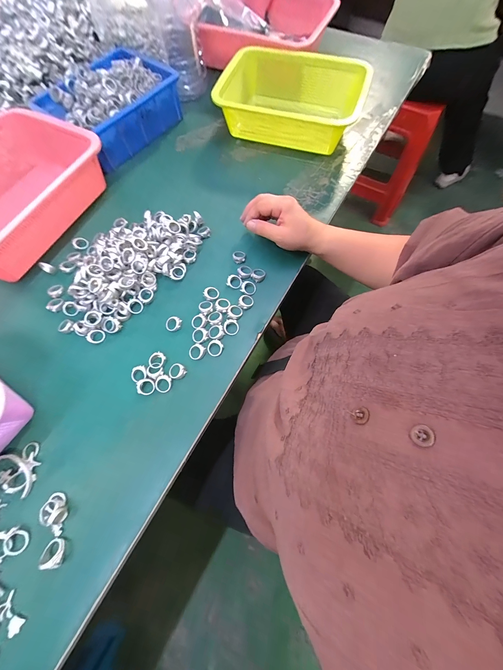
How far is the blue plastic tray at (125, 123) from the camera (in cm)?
48.5
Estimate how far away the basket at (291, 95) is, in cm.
48.8
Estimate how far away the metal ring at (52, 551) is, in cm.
26.3
